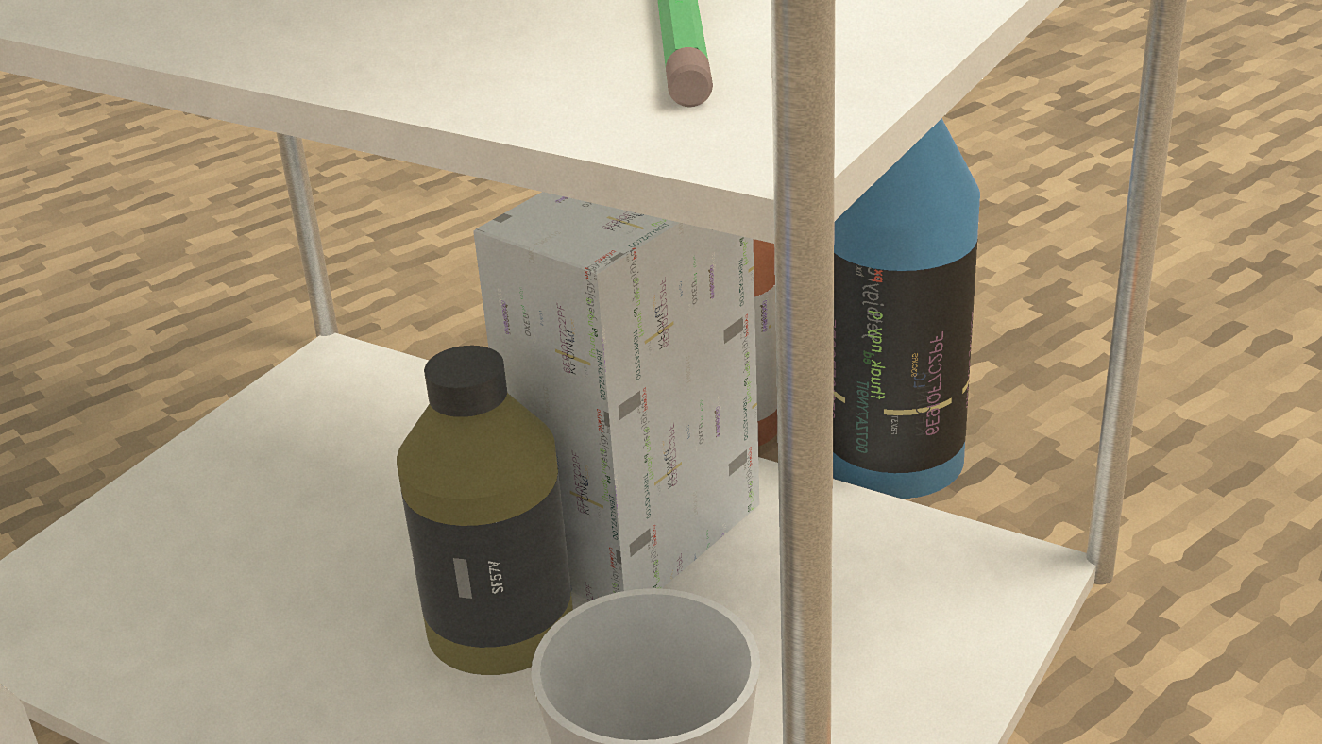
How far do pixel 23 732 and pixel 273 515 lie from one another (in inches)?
11.69

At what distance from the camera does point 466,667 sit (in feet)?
2.103

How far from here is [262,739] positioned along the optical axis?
0.617 m

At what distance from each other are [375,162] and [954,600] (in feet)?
1.915

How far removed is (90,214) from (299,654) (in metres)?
0.501

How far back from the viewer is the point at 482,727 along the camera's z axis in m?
0.616

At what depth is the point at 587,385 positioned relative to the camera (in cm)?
60.9

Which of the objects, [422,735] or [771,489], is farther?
[771,489]

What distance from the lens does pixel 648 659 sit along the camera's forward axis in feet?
1.851

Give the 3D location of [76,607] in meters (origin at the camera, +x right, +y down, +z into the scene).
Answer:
(-0.254, 0.102, 0.690)

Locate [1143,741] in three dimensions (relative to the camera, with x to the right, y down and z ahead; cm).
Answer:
(18.4, 14.1, 60.5)

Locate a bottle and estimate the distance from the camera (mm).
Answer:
[906, 323], 690 mm

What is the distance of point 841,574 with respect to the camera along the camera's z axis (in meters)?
0.682

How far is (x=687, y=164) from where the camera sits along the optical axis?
34.2 cm

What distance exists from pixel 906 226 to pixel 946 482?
0.468ft

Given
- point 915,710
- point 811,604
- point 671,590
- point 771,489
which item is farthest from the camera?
point 771,489

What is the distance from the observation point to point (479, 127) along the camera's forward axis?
1.198 ft

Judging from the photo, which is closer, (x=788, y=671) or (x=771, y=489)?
(x=788, y=671)
